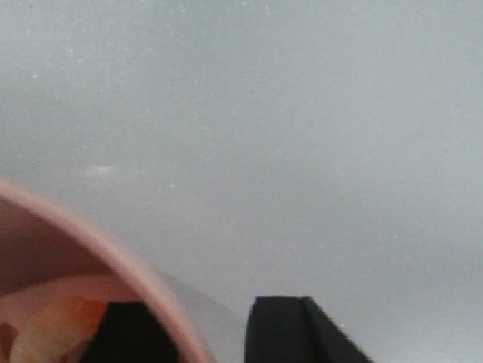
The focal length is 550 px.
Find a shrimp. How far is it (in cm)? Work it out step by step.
Position in the image: (69, 321)
Edges: (19, 334), (61, 361)
Size in the image = sqrt((61 - 19)^2 + (361 - 334)^2) = 50 px
True size: about 1.4 cm
Depth = focal length * true size / size in the image = 550 * 1.4 / 50 = 15.4 cm
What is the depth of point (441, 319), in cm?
14.0
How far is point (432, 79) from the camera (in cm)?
13.9
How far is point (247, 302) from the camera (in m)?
0.148
